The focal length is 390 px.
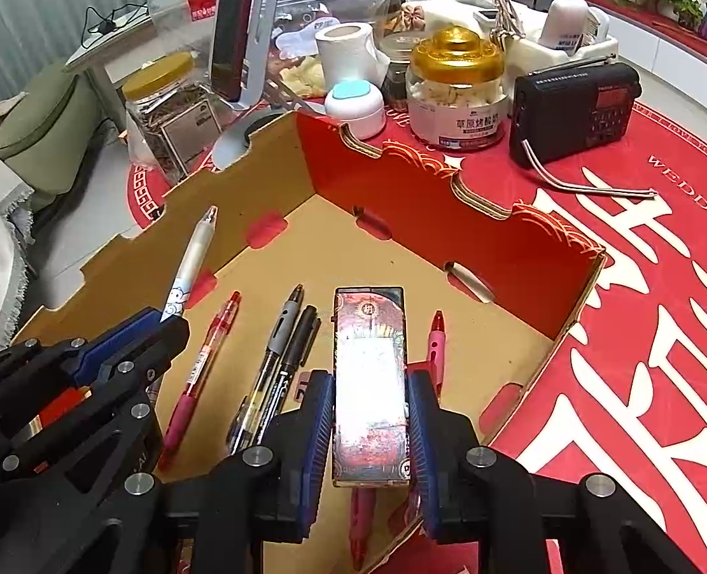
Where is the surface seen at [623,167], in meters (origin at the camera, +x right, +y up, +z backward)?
(0.276, 0.123, -0.320)

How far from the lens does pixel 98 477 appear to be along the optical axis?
0.280ft

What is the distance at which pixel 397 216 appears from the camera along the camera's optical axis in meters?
0.28

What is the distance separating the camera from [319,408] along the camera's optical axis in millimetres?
100

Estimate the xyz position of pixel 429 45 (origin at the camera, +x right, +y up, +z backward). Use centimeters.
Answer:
(7.0, 22.7, -31.4)

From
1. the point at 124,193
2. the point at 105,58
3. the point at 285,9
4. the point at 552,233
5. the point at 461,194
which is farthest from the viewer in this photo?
the point at 124,193

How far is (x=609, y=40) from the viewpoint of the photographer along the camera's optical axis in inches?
11.73

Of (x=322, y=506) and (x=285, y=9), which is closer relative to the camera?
(x=322, y=506)

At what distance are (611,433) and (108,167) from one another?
183.9cm

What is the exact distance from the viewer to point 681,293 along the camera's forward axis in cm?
23.1

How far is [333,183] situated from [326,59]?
17.7 cm

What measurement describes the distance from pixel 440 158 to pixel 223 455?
31.7 cm

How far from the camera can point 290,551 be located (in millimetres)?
185

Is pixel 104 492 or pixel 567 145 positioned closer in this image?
pixel 104 492

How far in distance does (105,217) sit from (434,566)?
4.710 ft

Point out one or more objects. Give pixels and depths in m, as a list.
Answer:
- gold-lidded jar [456,95]: 0.315 m
- pen [189,260]: 0.187 m
- paper roll [348,50]: 0.361 m
- small red patterned box [370,381]: 0.119 m
- stand [261,39]: 0.292 m
- black radio [577,111]: 0.294 m

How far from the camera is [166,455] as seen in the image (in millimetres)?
223

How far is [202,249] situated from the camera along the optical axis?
19.2 cm
